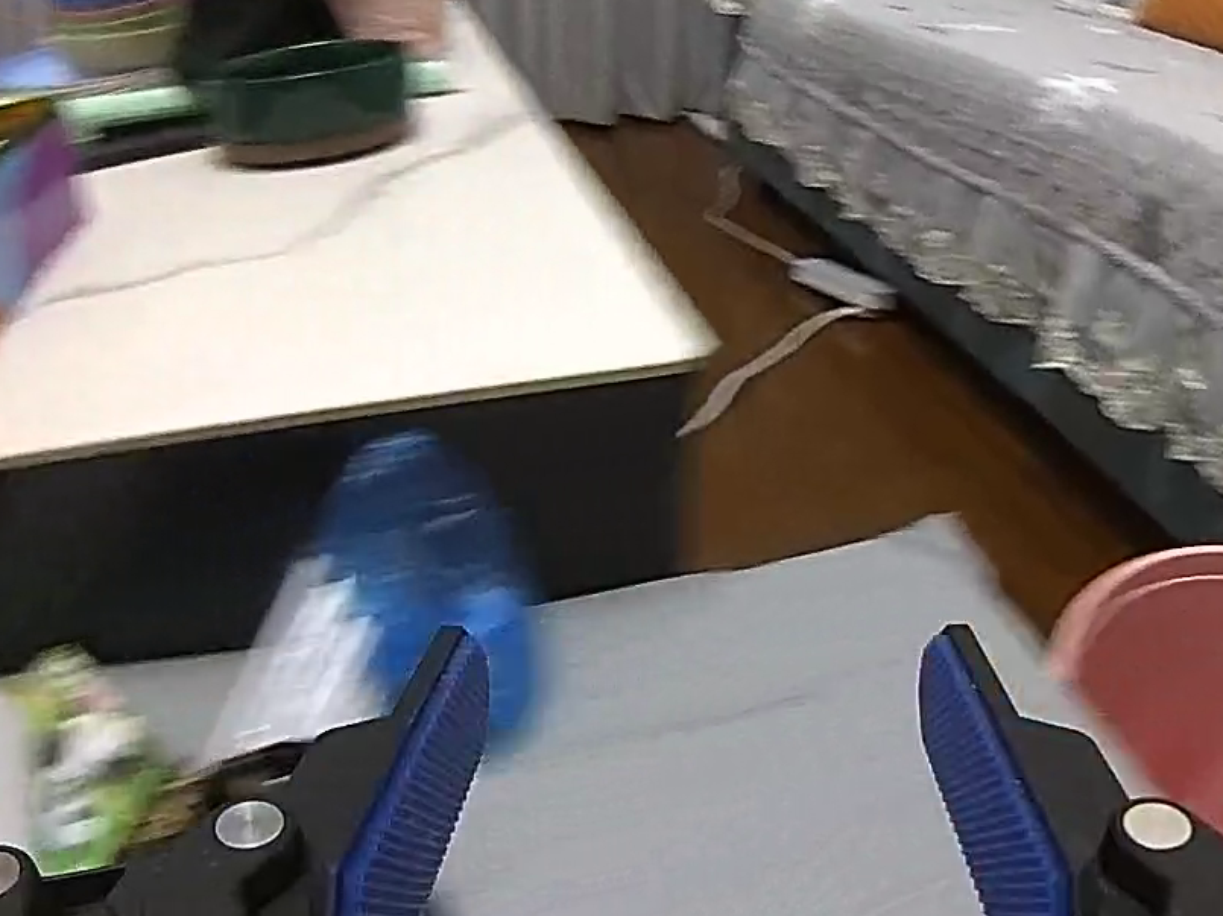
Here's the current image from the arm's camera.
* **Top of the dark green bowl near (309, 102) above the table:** 5.8 in
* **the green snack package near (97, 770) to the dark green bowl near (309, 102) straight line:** 15.9 in
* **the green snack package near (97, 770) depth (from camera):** 9.5 in
